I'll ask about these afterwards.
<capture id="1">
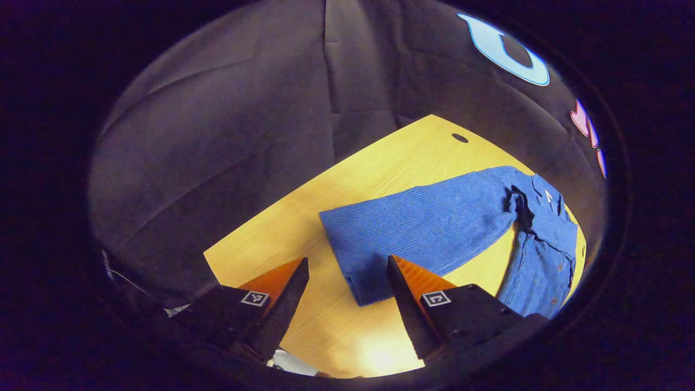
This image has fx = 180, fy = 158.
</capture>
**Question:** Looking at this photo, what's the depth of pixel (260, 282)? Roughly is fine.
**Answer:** 4in

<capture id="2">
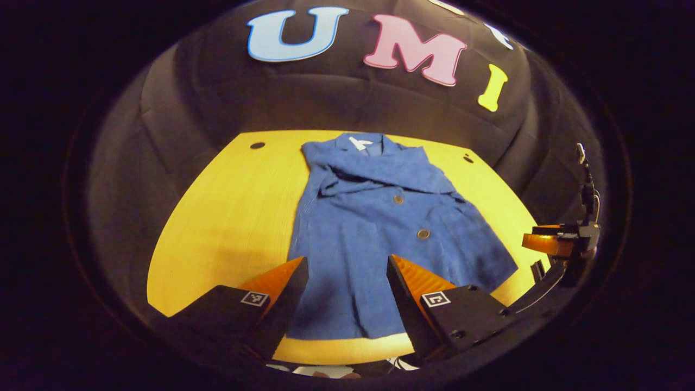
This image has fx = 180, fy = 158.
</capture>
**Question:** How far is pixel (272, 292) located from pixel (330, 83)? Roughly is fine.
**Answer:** 23in

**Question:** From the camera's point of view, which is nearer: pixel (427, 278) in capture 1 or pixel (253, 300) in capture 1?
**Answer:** pixel (253, 300) in capture 1

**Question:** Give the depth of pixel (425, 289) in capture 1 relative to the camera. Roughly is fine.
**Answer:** 3in

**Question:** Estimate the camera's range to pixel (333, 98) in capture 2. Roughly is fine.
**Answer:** 19in

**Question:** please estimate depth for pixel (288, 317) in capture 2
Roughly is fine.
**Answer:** 3in

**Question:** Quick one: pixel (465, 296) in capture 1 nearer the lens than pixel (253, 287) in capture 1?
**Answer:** yes

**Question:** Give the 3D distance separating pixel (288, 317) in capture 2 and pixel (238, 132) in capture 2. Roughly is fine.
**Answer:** 26in

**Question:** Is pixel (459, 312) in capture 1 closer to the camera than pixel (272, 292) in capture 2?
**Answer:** yes

